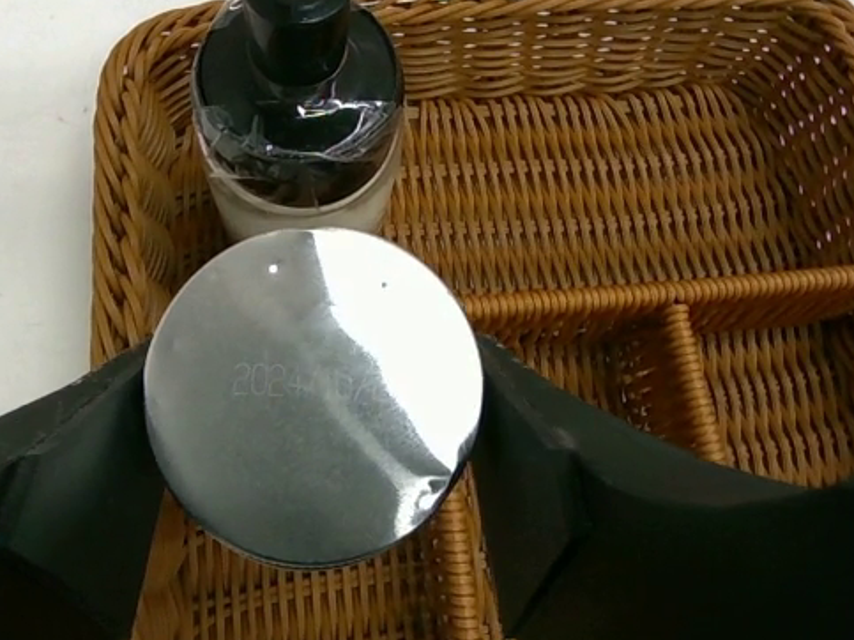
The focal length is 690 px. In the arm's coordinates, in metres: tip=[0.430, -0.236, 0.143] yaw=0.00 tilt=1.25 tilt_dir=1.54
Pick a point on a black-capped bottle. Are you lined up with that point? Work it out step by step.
Black-capped bottle: at (297, 87)
Going straight down, the gripper lands at: (318, 350)
Offset right in the picture: about -0.006 m
Offset up in the picture: about 0.066 m
Picture right, in the arm's axes = (cos(yaw), sin(yaw)) = (cos(0.00), sin(0.00)) = (1.000, 0.000)
Picture up, in the arm's axes = (-sin(yaw), cos(yaw)) = (0.000, 1.000)
Move = offset right * picture right + offset up * picture up = -0.006 * (1.000, 0.000) + 0.066 * (0.000, 1.000) = (-0.006, 0.066) m
New position = tip + move = (0.430, -0.236) + (-0.006, 0.066) = (0.424, -0.170) m
Distance to move = sqrt((-0.006)^2 + 0.066^2) = 0.066 m
Lined up (within 0.02 m)? 0.066 >= 0.02, so no
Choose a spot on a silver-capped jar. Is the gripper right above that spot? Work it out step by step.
Silver-capped jar: at (312, 396)
Going straight down, the gripper lands at: (318, 350)
Offset right in the picture: about -0.002 m
Offset up in the picture: about -0.016 m
Picture right, in the arm's axes = (cos(yaw), sin(yaw)) = (cos(0.00), sin(0.00)) = (1.000, 0.000)
Picture up, in the arm's axes = (-sin(yaw), cos(yaw)) = (0.000, 1.000)
Move = offset right * picture right + offset up * picture up = -0.002 * (1.000, 0.000) + (-0.016) * (0.000, 1.000) = (-0.002, -0.016) m
New position = tip + move = (0.430, -0.236) + (-0.002, -0.016) = (0.428, -0.252) m
Distance to move = sqrt((-0.002)^2 + (-0.016)^2) = 0.016 m
Lined up (within 0.02 m)? 0.016 < 0.02, so yes
